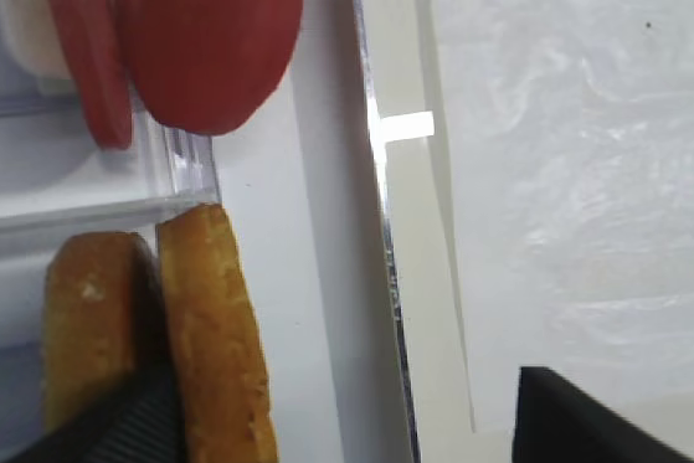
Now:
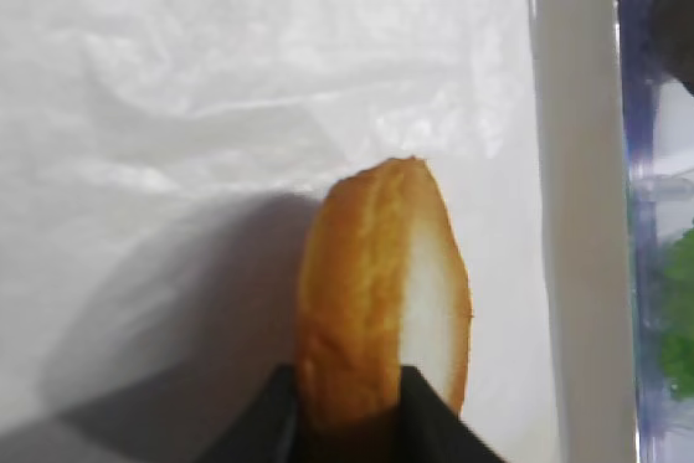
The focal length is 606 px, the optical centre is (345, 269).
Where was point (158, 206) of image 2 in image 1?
[603, 150]
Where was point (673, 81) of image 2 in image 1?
out of view
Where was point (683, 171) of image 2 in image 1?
out of view
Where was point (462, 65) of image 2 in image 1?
out of view
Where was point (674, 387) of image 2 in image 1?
out of view
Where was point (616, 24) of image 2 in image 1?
out of view
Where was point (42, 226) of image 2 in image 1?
[550, 155]
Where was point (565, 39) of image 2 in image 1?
out of view
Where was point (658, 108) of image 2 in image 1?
out of view
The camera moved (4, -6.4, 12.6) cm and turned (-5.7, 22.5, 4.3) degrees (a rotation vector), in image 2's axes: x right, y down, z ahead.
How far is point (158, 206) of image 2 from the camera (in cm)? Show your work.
In image 1: (603, 150)
Lens distortion: small
With the camera's turn undone = (603, 150) rotated by (5.7, -22.5, -4.3) degrees = (343, 88)
Parallax in x = 343 - 158 = 185 px
Pixels from centre = 343 - 345 = -2 px
Depth = (focal length · move right - pixels from centre · move ahead) / parallax = (606 · 4 - (-2) · 12.6) / 185 = (2424 - (-25.2)) / 185 = 2449.2 / 185 = 13.2 cm
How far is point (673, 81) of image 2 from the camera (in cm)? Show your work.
In image 1: out of view, so can't triangulate
Depth by eye ≈ 24.5 cm
